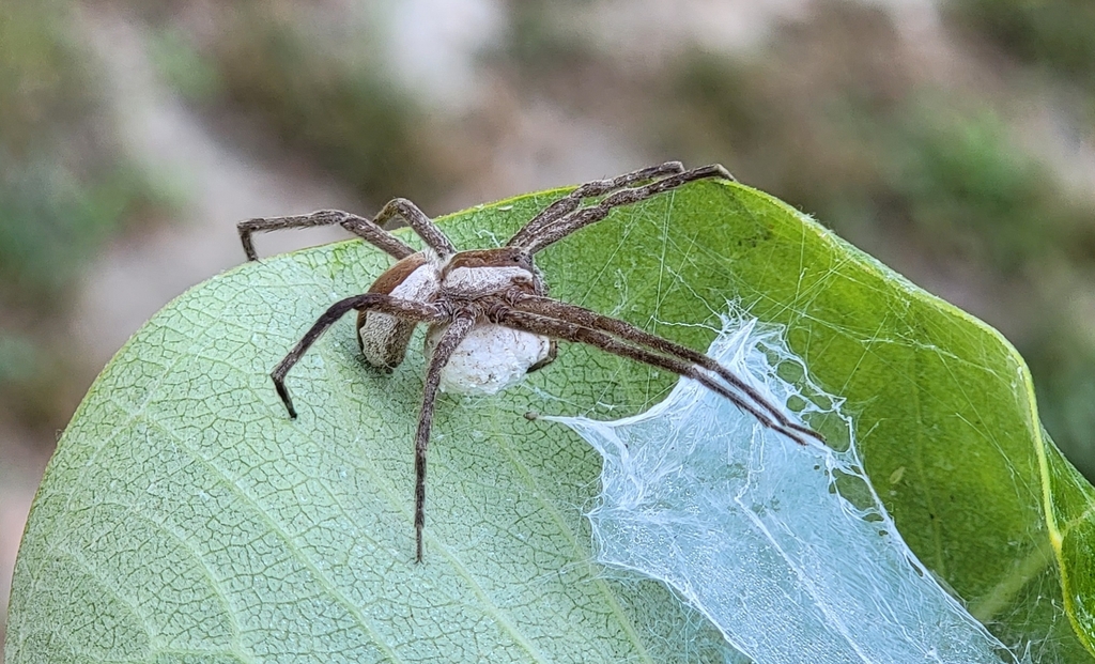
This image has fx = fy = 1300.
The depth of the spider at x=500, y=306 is 9.4 centimetres.
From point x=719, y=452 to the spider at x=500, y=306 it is 1.9 centimetres.
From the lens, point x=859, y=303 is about 7.8 centimetres away.
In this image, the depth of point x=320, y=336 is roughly 8.4 centimetres.
